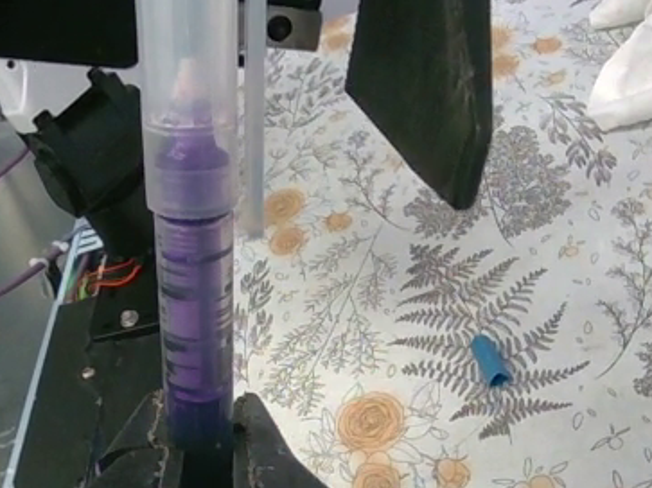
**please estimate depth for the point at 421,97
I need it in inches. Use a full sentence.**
Along the camera's viewing axis, the point at 421,97 is 5.3 in out.

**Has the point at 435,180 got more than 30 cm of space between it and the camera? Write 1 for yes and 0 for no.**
0

